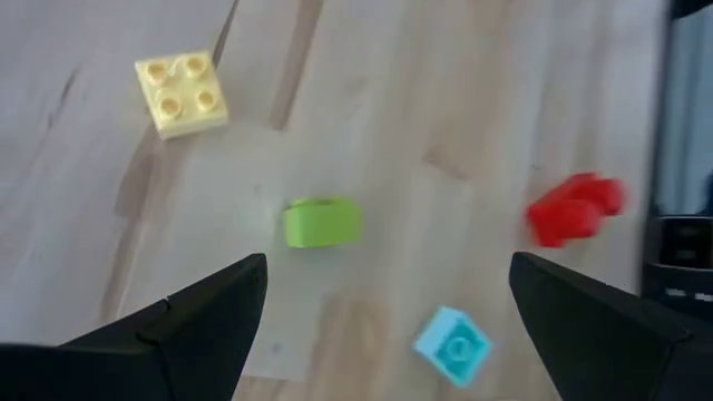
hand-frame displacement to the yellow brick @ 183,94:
left: 9 centimeters, up: 5 centimeters, forward: 7 centimeters
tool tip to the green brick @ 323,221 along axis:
6 centimeters
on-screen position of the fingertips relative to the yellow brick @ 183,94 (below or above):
below
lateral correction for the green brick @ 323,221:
left: 3 centimeters
